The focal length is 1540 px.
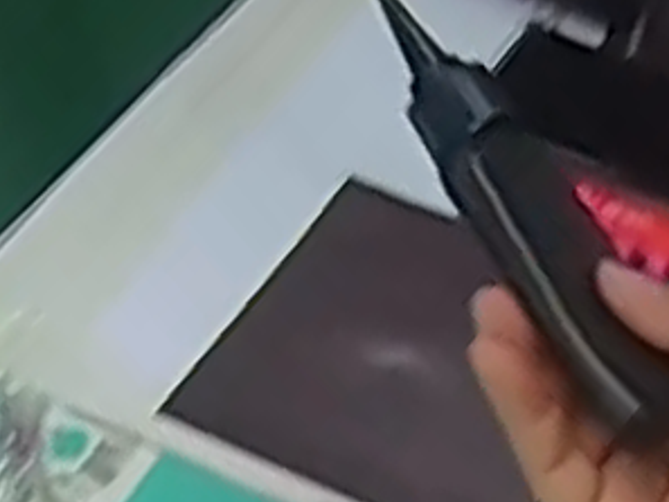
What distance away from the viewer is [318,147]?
0.626 metres

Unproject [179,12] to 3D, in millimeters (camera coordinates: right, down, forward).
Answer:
(-97, -150, 999)

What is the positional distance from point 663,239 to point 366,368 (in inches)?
5.09

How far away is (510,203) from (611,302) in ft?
0.125

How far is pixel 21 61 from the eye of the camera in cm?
101.2

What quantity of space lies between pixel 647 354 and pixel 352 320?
0.246 meters

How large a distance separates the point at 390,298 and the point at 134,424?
0.131 metres

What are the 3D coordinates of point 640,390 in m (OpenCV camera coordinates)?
(0.076, 0.035, 0.378)

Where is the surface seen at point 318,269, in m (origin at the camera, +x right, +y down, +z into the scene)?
(-0.006, 0.007, 0.625)

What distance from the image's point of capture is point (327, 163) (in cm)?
62.4

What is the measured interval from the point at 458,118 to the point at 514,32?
0.296 metres

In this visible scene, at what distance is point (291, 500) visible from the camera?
519 millimetres

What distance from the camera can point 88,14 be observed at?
1003 mm

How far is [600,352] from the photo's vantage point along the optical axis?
381mm

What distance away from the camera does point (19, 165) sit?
103.3cm

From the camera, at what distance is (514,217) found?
0.386 m

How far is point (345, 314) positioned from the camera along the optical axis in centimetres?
62.4
